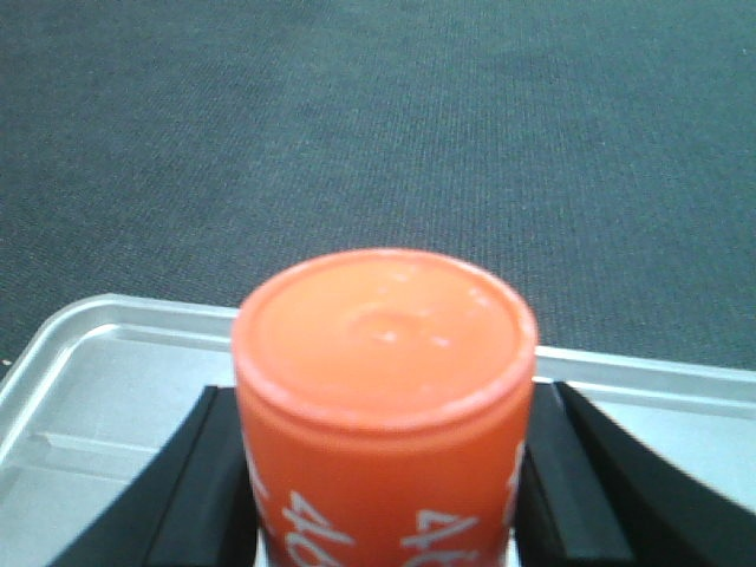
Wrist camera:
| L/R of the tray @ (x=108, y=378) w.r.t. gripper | Left. |
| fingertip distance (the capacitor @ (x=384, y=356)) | 5 centimetres. |
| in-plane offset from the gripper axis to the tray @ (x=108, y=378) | Left by 8 centimetres, down by 2 centimetres. |
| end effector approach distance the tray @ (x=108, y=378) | 5 centimetres. |
